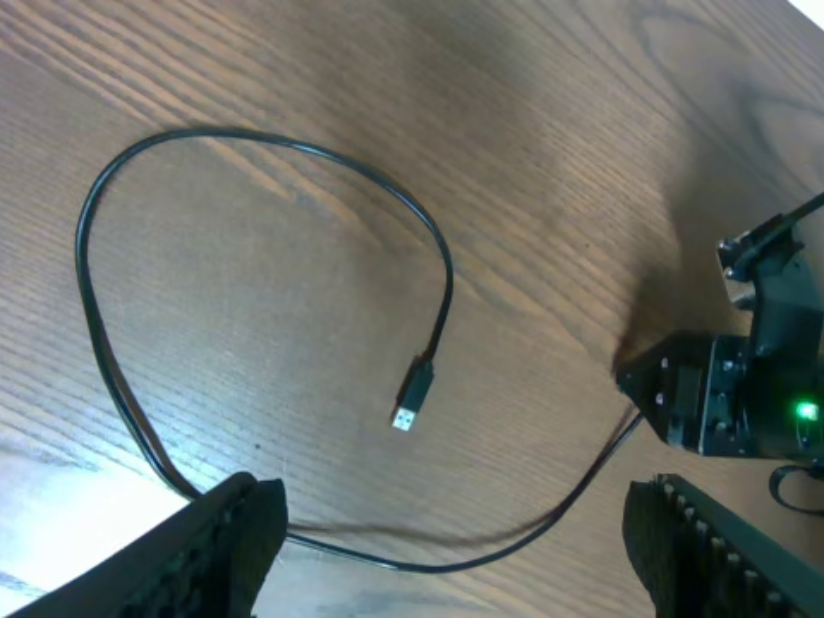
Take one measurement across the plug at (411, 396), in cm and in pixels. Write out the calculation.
True span ≈ 4.6 cm
Opposite edges: (399, 427), (426, 359)
Span in pixels = √((426 − 399)² + (427 − 359)²) = 73 px
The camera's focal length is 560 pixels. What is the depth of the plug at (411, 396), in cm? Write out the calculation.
Depth = focal length × true span ÷ span in pixels = 560 × 4.6 ÷ 73 = 35.3 cm
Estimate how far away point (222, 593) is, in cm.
8.2
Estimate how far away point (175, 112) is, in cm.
31.9
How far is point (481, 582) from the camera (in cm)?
36.5
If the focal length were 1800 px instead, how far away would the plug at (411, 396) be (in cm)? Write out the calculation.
Depth = focal length × true span ÷ span in pixels = 1800 × 4.6 ÷ 73 = 113.4 cm
